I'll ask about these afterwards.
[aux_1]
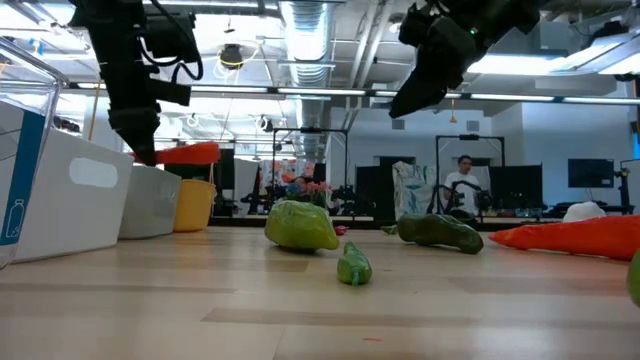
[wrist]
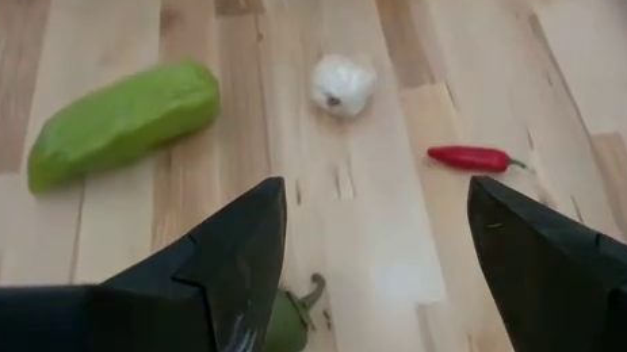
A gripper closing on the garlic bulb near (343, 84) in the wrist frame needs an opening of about 1.7 inches.
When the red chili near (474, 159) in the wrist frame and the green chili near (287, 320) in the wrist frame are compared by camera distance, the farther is the red chili.
